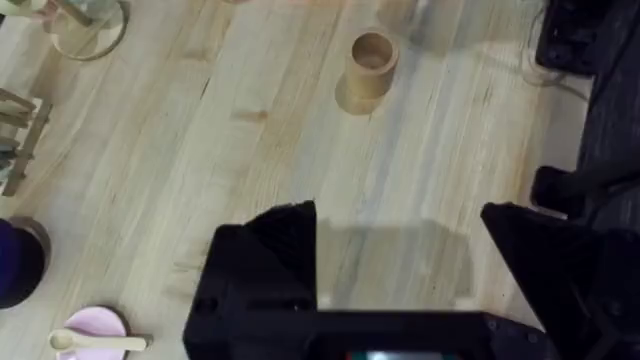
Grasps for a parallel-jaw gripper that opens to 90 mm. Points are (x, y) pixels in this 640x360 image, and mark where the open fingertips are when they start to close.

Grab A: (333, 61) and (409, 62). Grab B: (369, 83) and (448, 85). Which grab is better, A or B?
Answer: A

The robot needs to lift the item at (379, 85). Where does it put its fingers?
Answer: [[338, 60], [405, 67]]

